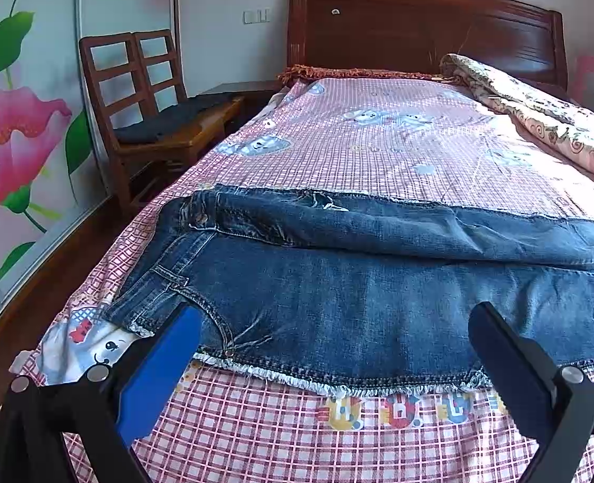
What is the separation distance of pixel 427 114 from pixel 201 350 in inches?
38.61

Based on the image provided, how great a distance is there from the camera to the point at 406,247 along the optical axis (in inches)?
14.24

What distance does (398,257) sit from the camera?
372mm

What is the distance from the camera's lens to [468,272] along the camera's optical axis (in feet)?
1.13

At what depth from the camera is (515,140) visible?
31.14 inches

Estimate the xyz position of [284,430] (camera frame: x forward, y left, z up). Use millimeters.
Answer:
(223, 13, -147)

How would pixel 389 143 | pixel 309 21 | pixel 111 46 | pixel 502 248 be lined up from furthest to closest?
pixel 309 21
pixel 111 46
pixel 389 143
pixel 502 248

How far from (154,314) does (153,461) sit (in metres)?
0.15

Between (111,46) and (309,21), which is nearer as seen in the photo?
(111,46)

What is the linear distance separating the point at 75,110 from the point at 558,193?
5.557 ft

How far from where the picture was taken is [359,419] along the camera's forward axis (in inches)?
8.89

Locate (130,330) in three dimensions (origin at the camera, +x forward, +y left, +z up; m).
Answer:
(0.298, 0.174, -0.093)

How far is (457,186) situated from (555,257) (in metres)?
0.25

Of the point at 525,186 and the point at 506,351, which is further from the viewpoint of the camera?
the point at 525,186

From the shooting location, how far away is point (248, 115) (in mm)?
1512

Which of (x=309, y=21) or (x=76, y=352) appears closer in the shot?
(x=76, y=352)

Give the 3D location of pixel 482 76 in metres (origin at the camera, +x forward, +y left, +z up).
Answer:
(1.077, -0.771, 0.689)

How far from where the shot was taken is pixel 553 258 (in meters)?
0.33

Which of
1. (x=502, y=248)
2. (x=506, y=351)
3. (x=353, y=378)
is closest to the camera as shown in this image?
(x=506, y=351)

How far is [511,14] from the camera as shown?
4.169ft

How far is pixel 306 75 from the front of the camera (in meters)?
1.30

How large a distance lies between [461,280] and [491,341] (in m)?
0.28

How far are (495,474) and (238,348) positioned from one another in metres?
0.24
